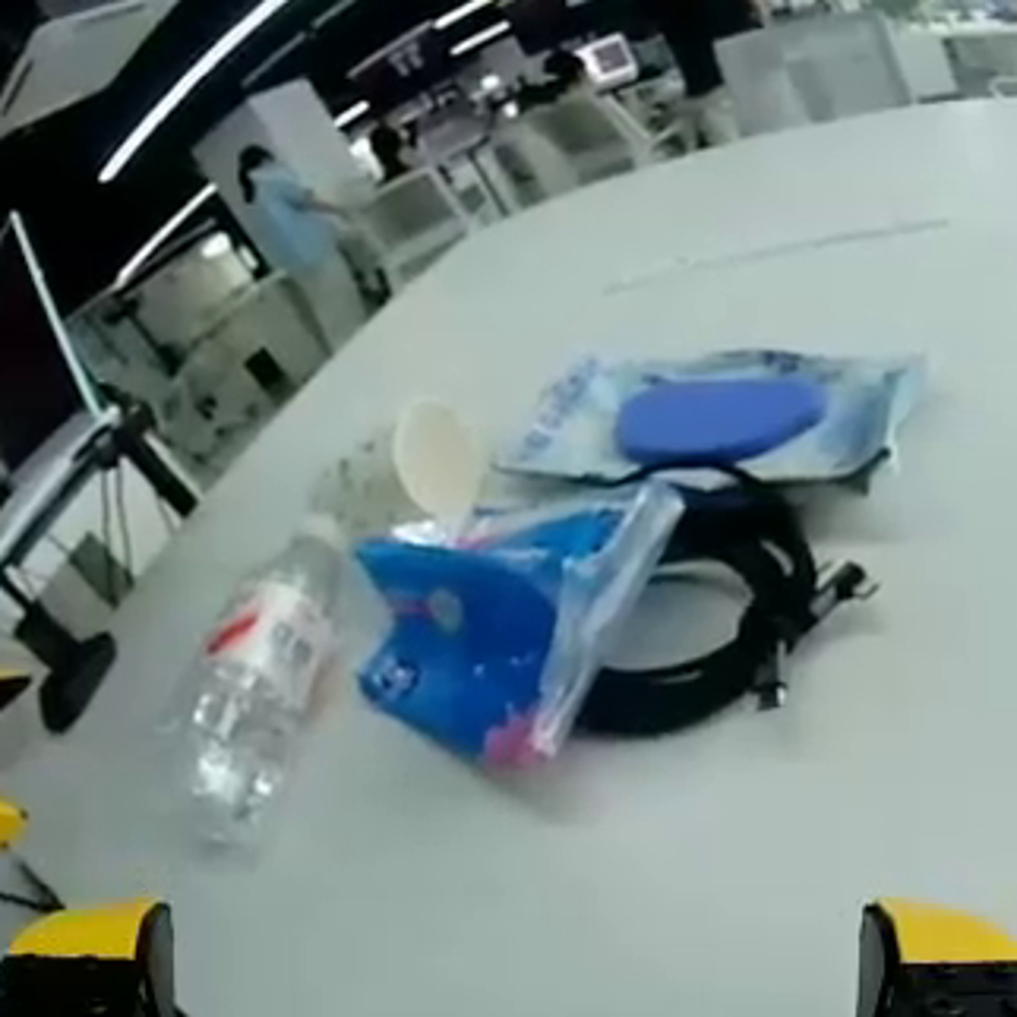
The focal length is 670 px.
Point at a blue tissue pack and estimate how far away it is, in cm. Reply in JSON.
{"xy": [510, 614], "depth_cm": 23.5}
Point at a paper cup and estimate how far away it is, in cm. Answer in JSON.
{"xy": [418, 472], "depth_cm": 32.9}
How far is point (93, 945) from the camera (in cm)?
7.9
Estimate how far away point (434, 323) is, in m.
0.720
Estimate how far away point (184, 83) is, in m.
3.182
